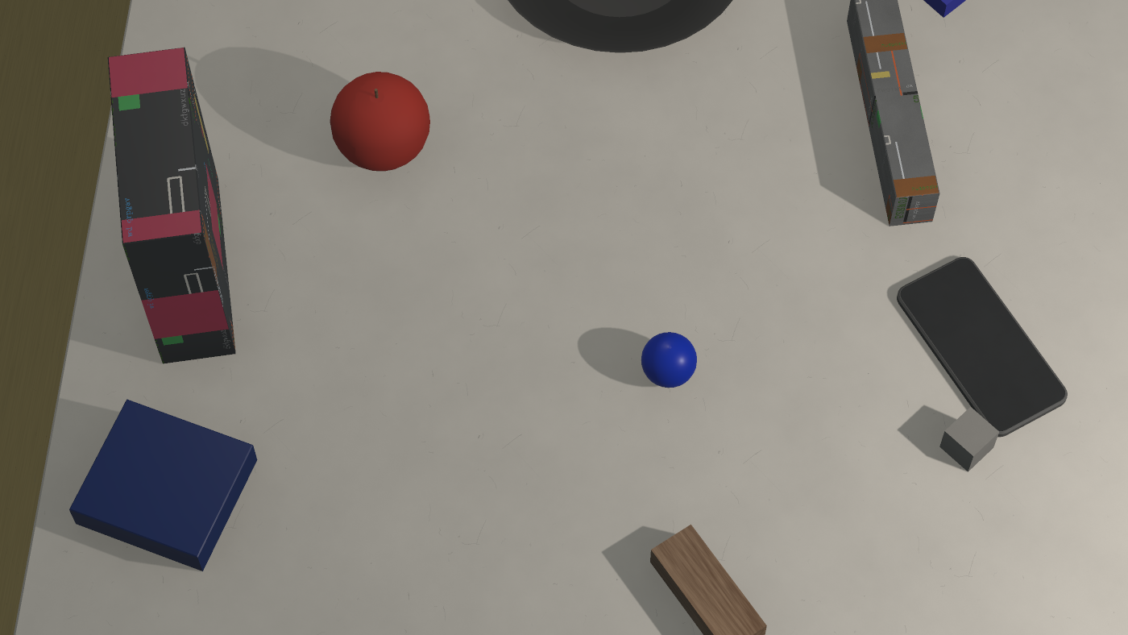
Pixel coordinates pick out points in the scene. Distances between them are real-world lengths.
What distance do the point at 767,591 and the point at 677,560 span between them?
73mm

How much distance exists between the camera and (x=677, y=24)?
202.9cm

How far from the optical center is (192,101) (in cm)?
180.9

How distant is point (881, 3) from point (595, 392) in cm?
40.5

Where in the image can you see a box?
(893, 111)

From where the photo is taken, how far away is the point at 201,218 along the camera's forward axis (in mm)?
1743

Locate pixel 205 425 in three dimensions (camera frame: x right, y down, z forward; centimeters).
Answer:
(-27.5, 8.2, 188.0)

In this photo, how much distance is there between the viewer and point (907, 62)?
1.974 meters

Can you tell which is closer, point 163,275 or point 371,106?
point 163,275

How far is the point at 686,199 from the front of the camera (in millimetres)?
1970

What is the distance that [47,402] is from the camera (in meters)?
2.798

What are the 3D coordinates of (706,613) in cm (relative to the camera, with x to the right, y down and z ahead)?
(10.3, 21.5, 178.2)

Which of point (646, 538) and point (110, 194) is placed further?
point (110, 194)

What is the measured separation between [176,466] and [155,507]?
1.40 inches

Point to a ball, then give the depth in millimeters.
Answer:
[669,359], 1859 millimeters

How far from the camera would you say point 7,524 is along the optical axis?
273.0cm

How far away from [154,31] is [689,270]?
0.495m

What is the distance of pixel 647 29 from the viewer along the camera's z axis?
6.662 ft

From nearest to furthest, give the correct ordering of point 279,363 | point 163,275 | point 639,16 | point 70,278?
point 163,275, point 279,363, point 639,16, point 70,278
